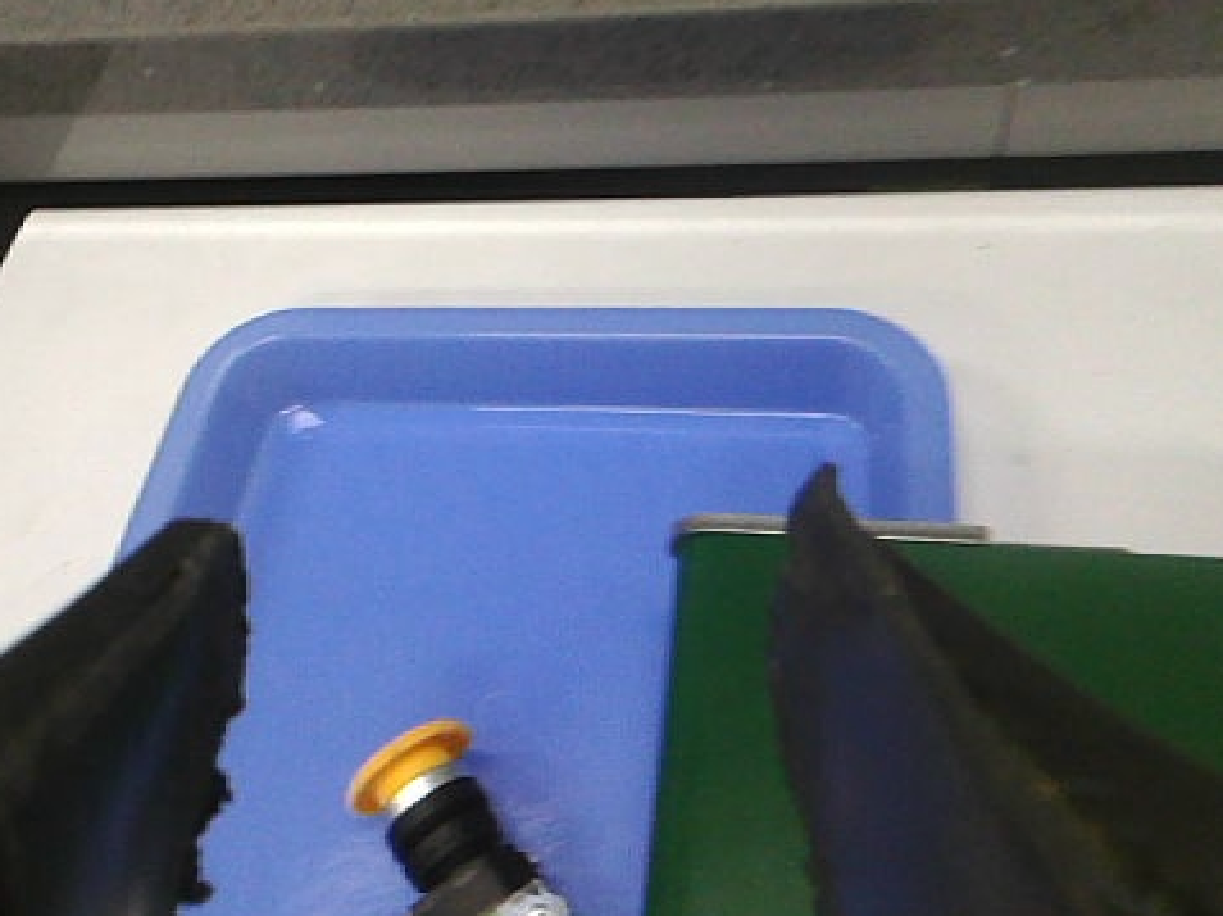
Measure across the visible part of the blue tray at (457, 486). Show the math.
Real size: about 17.3 cm
Opposite edges: (539, 311), (539, 858)
Apparent size = 858 - 311 = 547 px
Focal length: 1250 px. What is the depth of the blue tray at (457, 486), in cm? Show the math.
Distance = focal length * real size / apparent size = 1250 * 17.3 / 547 = 39.5 cm
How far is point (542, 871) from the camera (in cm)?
35.3
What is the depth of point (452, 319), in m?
0.443
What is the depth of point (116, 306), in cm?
52.5
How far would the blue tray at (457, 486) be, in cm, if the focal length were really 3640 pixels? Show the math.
Distance = focal length * real size / apparent size = 3640 * 17.3 / 547 = 115.1 cm
